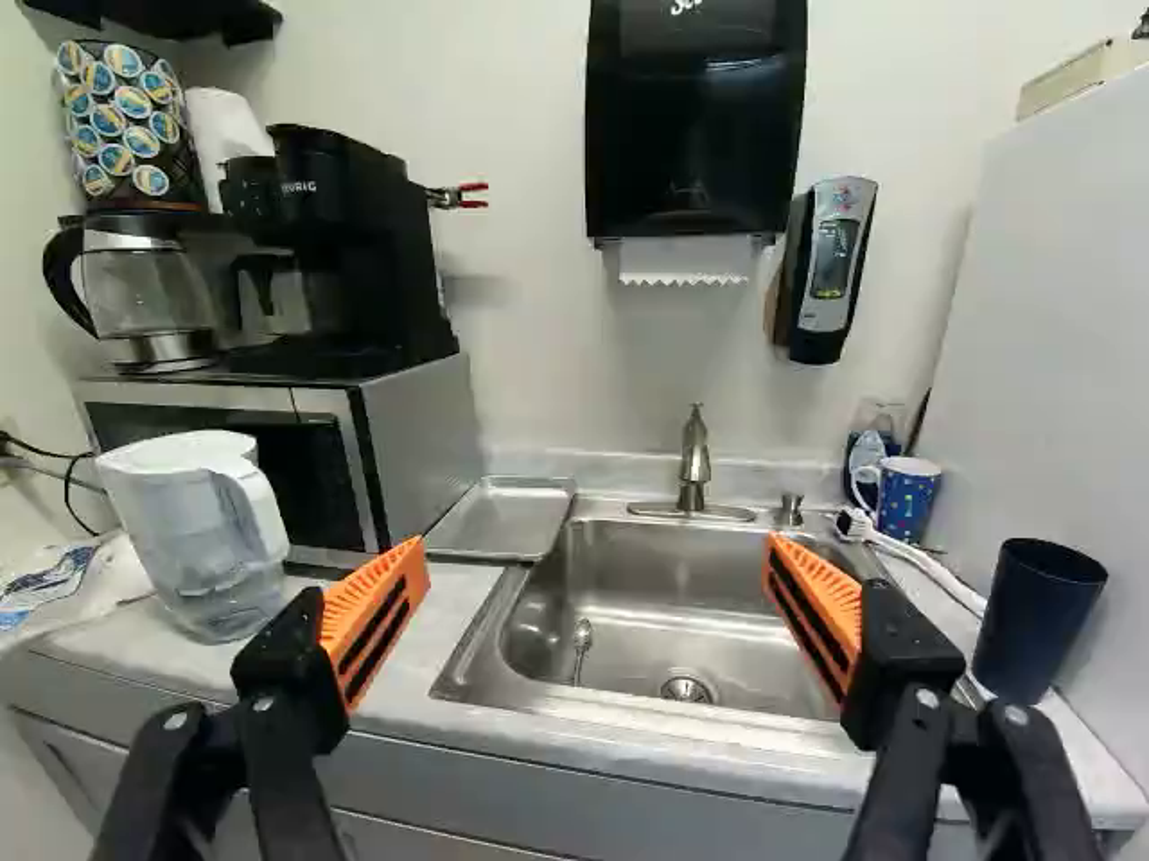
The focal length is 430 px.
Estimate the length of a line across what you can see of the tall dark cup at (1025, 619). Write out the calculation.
Physical size: about 17.5 cm
Endpoints: (991, 689), (1062, 548)
Size in pixels = sqrt((1062 - 991)^2 + (689 - 548)^2) = 158 px
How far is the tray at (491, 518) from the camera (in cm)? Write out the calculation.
Physical size: about 22.8 cm
Endpoints: (445, 516), (562, 522)
Size in pixels = sqrt((562 - 445)^2 + (522 - 516)^2) = 117 px
Distance = focal length * physical size / size in pixels = 430 * 22.8 / 117 = 83.8 cm
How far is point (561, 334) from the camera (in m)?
0.91
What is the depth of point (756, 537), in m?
0.82
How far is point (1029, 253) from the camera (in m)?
0.56
